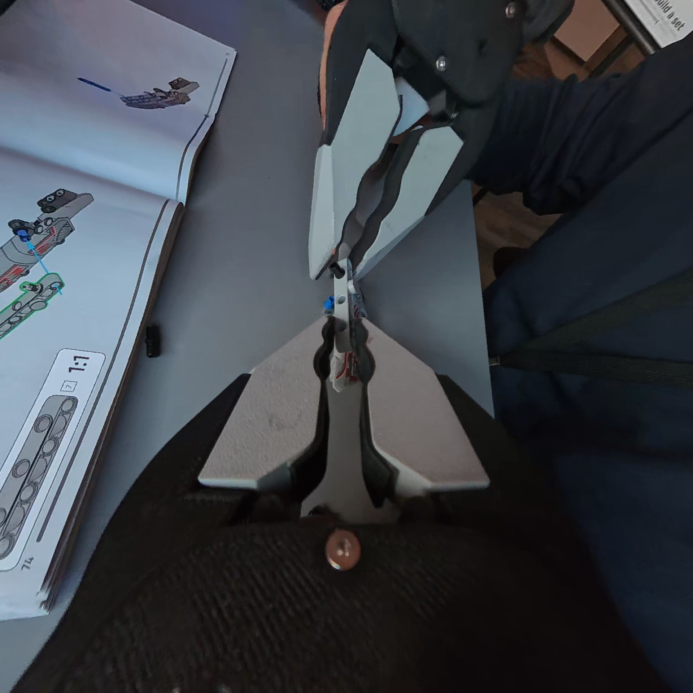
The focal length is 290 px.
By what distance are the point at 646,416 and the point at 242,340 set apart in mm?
252

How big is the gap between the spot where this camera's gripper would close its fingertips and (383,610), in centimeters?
12.2

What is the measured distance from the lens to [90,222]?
0.476ft

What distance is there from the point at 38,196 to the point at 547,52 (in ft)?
16.740

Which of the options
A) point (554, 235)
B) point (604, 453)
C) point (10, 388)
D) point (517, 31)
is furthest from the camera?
point (554, 235)

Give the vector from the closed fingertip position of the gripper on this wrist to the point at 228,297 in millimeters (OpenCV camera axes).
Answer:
(-70, -14, 21)

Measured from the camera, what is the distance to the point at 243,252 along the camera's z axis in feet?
0.617

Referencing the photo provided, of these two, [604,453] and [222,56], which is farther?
[222,56]

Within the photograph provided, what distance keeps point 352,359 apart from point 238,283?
85 millimetres

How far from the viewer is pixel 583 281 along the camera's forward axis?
232mm

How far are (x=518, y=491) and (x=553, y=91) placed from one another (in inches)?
16.13

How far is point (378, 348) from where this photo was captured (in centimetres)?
10.8

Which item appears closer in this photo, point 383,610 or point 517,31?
point 383,610

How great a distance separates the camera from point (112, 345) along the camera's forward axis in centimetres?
13.5

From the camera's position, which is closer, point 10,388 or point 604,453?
point 10,388

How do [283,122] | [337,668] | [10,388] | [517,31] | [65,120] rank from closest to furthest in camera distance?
[337,668]
[10,388]
[517,31]
[65,120]
[283,122]

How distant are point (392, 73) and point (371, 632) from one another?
0.194 metres

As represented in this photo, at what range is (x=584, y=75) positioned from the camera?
3.151 m

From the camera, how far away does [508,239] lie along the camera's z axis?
5.751ft

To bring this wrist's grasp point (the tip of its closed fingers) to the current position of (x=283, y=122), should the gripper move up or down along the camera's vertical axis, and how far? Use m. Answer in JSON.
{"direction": "up", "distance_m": 0.176}

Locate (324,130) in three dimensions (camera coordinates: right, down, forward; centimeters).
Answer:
(-1.0, -10.0, 13.5)

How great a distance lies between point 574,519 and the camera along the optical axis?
197 mm

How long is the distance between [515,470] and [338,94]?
157 millimetres

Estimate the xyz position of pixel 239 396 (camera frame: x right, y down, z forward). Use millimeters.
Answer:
(-32, 15, 86)

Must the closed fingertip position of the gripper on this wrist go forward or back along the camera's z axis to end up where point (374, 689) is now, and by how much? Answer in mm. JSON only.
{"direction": "back", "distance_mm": 115}

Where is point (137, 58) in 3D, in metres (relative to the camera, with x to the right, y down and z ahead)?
(-0.153, -0.210, 0.212)

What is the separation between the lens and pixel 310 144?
25.2cm
